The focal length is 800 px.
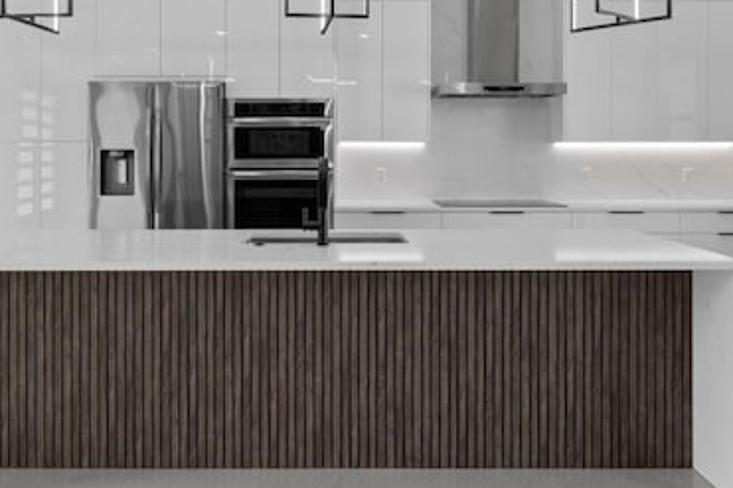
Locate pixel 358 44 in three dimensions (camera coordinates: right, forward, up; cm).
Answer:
(-6, 558, 141)

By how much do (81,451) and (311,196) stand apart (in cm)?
255

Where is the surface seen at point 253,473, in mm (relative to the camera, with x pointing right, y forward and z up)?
(-440, 3182, -884)

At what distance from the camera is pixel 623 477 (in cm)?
320

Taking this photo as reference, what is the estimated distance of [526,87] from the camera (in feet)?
18.4

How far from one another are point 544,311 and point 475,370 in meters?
0.36

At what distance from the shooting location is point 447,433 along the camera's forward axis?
3.27 metres

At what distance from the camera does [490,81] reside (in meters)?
5.64

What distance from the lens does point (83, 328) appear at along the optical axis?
10.4ft

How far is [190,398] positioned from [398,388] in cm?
82

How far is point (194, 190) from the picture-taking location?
5.32 m

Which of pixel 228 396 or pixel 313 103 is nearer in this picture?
pixel 228 396

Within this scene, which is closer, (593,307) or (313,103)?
(593,307)

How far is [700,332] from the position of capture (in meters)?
3.19

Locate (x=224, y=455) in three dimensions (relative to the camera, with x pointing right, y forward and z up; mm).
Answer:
(-564, 3227, -830)

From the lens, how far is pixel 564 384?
328cm

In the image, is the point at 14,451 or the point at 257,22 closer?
the point at 14,451

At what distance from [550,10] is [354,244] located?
10.4ft

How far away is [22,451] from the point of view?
3.19 metres

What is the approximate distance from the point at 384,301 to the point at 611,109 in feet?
10.7

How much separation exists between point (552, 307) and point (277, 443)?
122 centimetres
